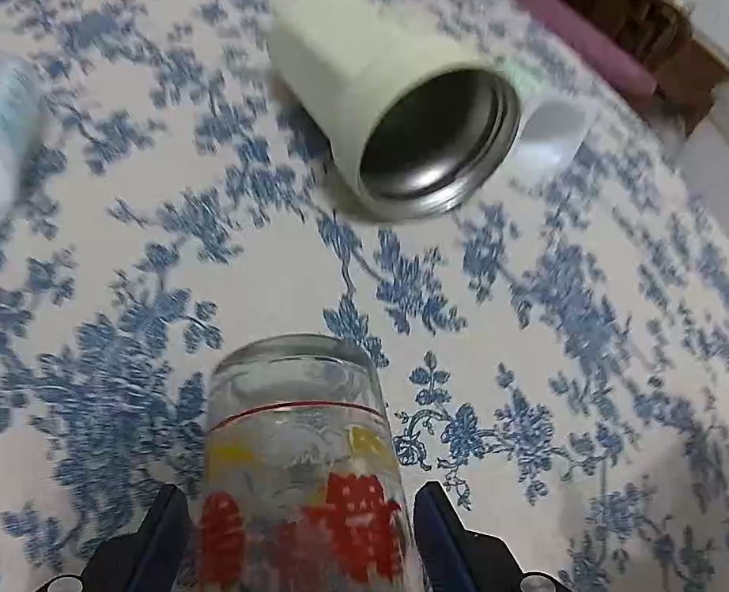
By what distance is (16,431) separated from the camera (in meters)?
0.135

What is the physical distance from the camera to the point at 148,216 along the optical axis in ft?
0.667

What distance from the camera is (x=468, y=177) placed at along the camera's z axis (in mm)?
253

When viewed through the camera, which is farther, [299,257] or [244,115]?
[244,115]

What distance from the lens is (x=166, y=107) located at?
0.251 meters

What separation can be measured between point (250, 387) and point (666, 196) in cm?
44.6

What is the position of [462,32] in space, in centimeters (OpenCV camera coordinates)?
(10.8, -27.8, 44.9)

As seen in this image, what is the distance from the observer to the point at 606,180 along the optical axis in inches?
14.14

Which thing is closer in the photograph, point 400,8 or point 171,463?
point 171,463

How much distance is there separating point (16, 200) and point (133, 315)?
0.095 meters

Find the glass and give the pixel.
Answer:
(304,529)

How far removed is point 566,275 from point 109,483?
0.253 metres

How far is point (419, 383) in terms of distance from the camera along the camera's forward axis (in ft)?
0.645

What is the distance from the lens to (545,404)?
0.212m

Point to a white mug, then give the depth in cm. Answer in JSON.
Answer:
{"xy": [383, 103], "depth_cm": 18.1}

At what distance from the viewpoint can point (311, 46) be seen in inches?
8.67

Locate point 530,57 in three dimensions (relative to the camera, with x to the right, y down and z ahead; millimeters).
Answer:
(189, -269, 474)

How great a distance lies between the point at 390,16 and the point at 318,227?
11.9 cm

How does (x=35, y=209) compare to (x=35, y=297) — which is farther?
(x=35, y=209)
